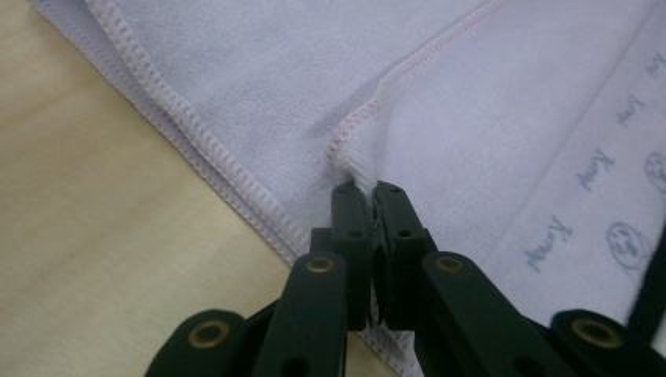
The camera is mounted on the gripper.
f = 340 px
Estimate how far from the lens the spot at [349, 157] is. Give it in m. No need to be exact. 0.11 meters
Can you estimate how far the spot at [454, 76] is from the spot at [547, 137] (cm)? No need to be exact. 6 centimeters
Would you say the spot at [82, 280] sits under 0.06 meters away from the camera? no
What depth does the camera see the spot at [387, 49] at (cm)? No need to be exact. 17 centimeters
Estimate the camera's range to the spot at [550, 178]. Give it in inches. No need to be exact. 7 inches
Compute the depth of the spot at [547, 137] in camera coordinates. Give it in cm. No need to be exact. 18 centimeters
